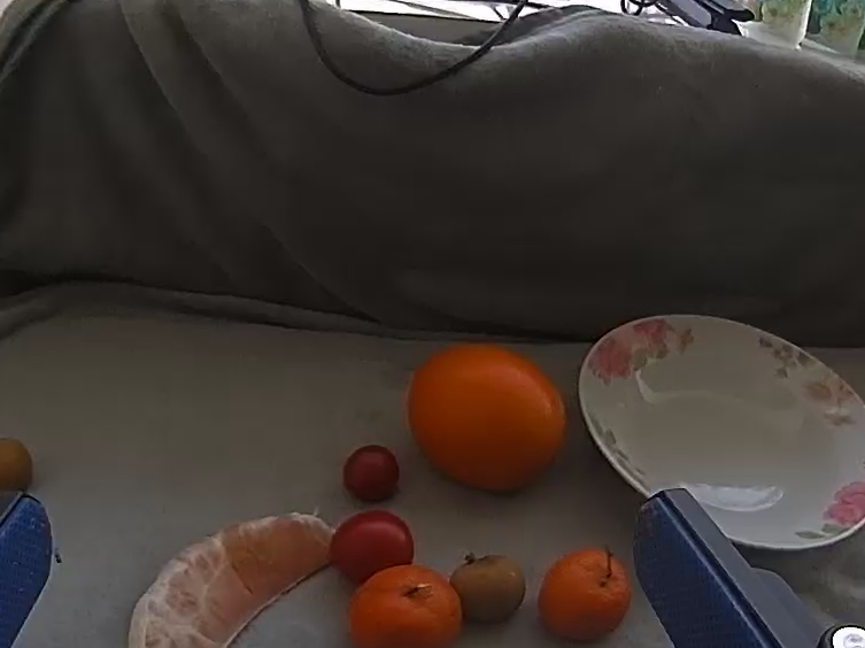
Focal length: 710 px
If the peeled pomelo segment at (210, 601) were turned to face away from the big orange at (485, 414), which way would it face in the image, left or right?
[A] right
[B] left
B

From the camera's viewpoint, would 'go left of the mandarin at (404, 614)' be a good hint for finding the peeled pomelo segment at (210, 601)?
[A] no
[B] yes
B

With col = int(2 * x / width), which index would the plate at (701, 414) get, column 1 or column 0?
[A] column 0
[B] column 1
B

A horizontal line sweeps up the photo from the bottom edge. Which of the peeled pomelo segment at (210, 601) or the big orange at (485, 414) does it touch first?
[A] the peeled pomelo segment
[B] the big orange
A

